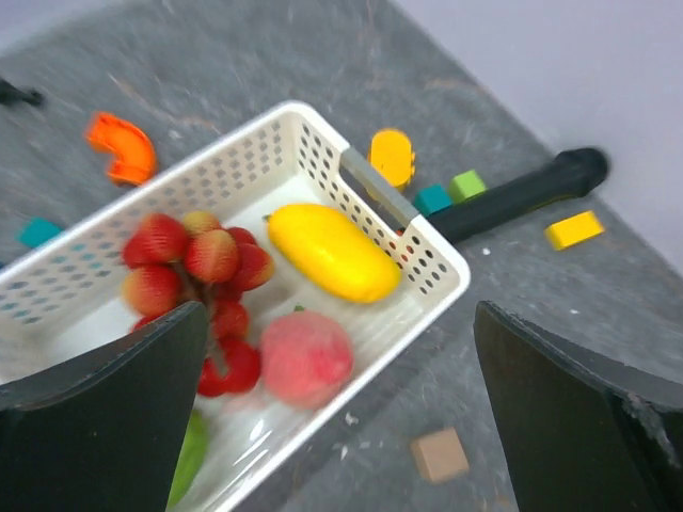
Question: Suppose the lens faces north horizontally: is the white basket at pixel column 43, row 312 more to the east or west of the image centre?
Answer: west

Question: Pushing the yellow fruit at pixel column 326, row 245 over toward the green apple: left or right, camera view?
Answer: left

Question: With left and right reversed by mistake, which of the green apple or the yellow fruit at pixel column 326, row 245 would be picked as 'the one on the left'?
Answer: the yellow fruit

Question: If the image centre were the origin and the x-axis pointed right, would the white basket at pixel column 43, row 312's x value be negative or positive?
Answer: negative

